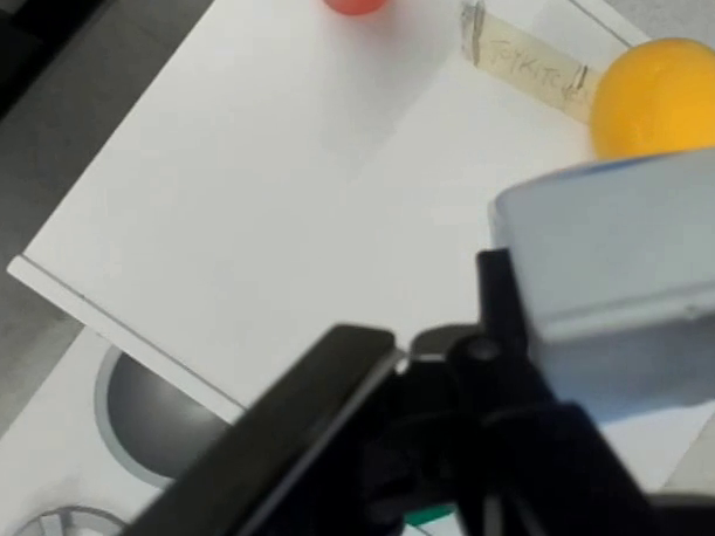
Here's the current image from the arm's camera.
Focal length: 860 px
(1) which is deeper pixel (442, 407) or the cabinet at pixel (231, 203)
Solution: cabinet at pixel (231, 203)
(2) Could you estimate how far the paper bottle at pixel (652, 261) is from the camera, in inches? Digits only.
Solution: 5.2
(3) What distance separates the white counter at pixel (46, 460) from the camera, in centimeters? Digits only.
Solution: 80.2
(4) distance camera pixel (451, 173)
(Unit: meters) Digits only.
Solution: 0.389
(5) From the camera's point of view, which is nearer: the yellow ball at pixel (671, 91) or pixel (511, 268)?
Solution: pixel (511, 268)
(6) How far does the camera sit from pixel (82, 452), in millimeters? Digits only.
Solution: 801
